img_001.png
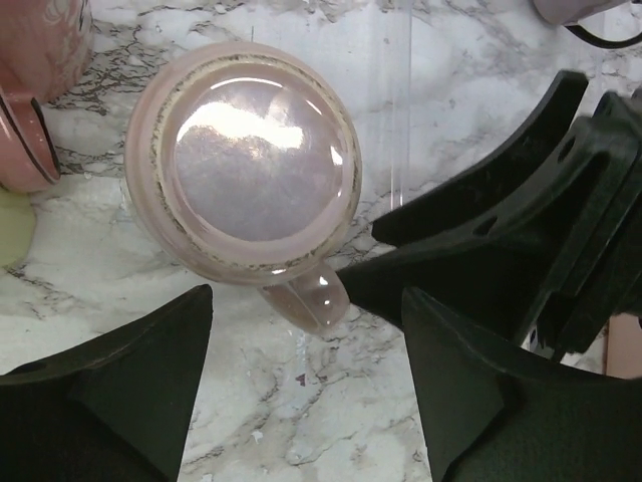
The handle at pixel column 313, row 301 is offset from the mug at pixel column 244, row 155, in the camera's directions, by 0.022 metres right, 0.053 metres down and 0.037 metres forward.
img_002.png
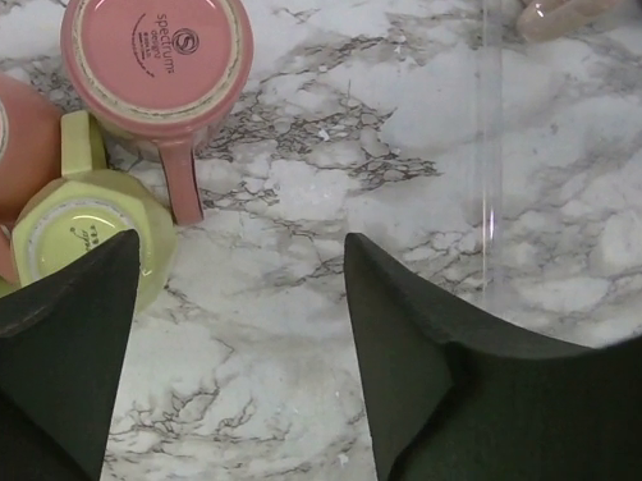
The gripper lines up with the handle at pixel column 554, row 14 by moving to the right.
